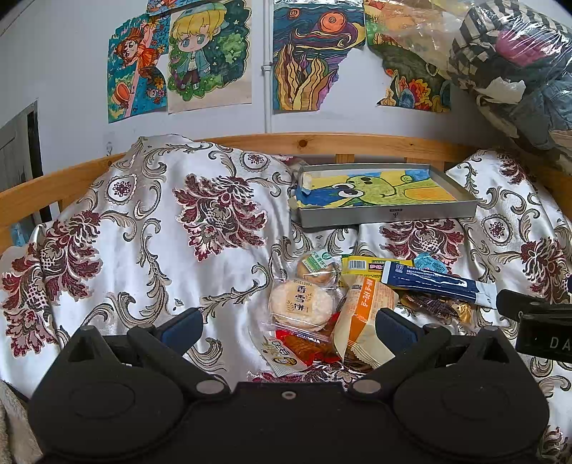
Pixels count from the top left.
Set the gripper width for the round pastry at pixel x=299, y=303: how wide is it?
73mm.
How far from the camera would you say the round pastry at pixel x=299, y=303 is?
293mm.
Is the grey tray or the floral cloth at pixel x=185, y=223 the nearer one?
The floral cloth.
